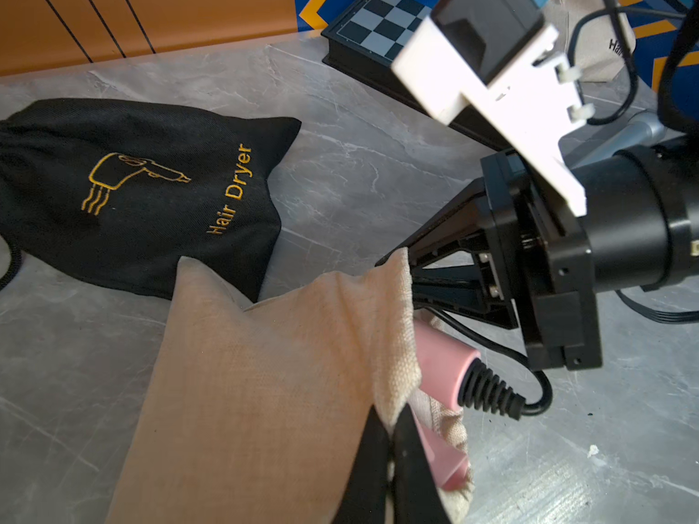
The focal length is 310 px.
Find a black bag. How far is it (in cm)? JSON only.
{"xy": [120, 187], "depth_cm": 22.8}
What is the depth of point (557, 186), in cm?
11.4
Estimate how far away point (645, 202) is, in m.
0.119
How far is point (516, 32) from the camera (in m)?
0.100
